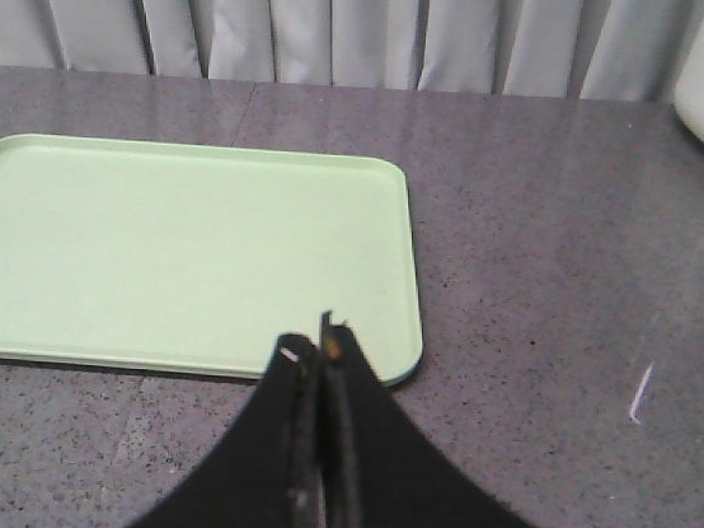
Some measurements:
> The gripper needs to line up with the light-green tray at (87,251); what side-to-side move does that take?
164 mm to the left.
> What distance along the pointing axis separates the jaws from the light-green tray?
About 319 mm.
